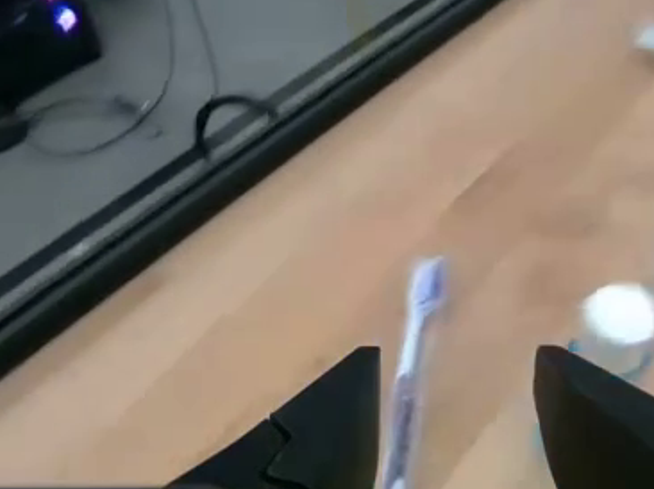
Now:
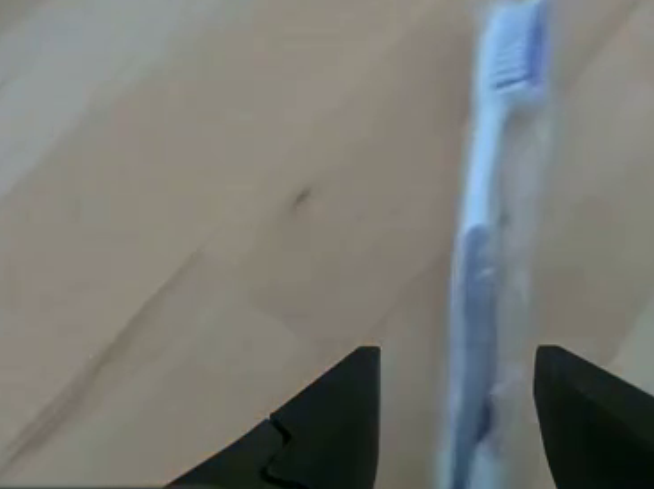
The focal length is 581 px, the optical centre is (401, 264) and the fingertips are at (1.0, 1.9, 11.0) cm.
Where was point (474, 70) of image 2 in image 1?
[407, 295]
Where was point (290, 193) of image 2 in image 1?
[311, 358]
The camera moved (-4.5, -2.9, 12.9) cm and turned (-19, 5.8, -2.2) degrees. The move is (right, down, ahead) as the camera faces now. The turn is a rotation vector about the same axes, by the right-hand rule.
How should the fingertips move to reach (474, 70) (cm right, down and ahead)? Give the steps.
In image 1: (407, 295)
Lens distortion: small
Without the rotation = (407, 295) rotated by (19, -5.8, 2.2) degrees = (349, 97)
Shift in x = 349 - 474 = -125 px
Pixels from centre = 349 - 401 = -52 px
Depth = (focal length · move right - pixels from centre · move ahead) / shift = (581 · (-4.5) - (-52) · 12.9) / (-125) = (-2614.5 - (-670.8)) / (-125) = -1943.7 / (-125) = 15.5 cm
Right of the camera = (x - centre x) · depth / focal length = (474 - 401) · 15.5 / 581 = 1.9 cm
Down from the camera = (y - centre y) · depth / focal length = (70 - 264) · 15.5 / 581 = -5.2 cm
Offset = (right, down, depth) - fingertips = (1.9, -5.2, 15.5) - (1.0, 1.9, 11.0) = (0.9, -7.1, 4.5) cm
Would closing now pinch that exact spot? no
